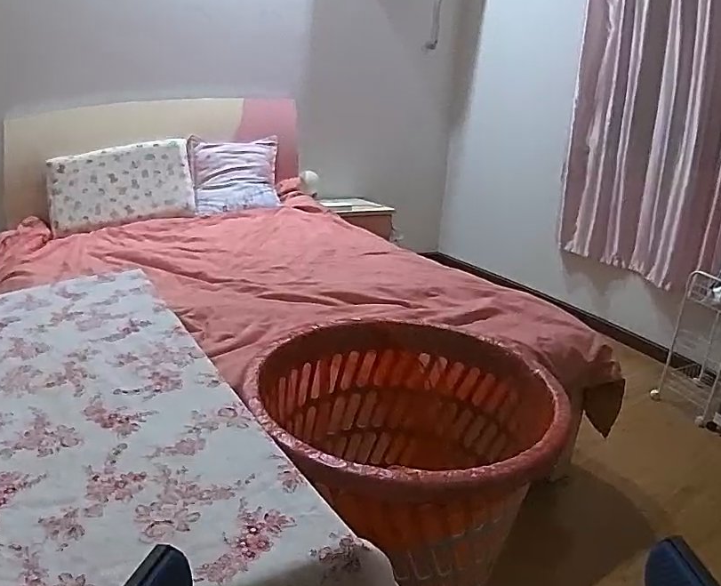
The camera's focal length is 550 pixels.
the spot at (474, 153) camera range	3.31 meters.
Euclidean distance the spot at (219, 49) to the spot at (264, 94)	0.36 meters.
depth diff the spot at (79, 237) - the spot at (647, 518)	0.75 meters.
range to the spot at (35, 9)	1.96 meters.
the spot at (219, 49) depth	2.52 meters.
